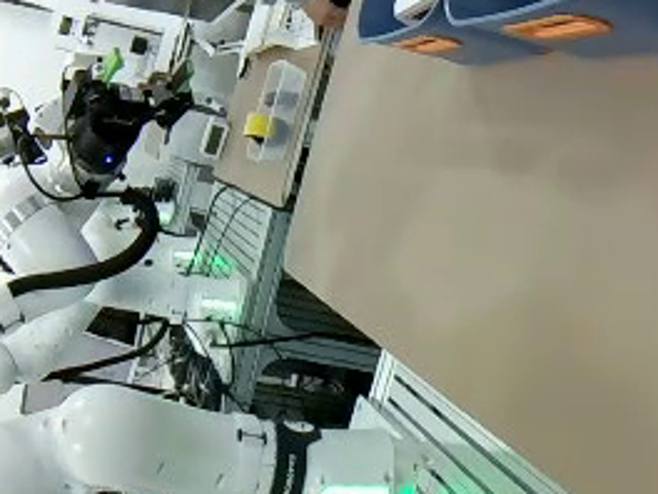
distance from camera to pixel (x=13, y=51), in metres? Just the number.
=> 5.091
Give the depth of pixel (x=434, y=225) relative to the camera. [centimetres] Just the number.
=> 75.0
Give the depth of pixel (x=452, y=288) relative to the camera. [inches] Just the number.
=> 27.0
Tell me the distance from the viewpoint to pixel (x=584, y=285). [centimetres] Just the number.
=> 51.5
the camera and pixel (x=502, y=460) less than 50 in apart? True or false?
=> True
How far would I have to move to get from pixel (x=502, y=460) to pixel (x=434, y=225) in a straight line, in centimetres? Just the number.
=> 25.6
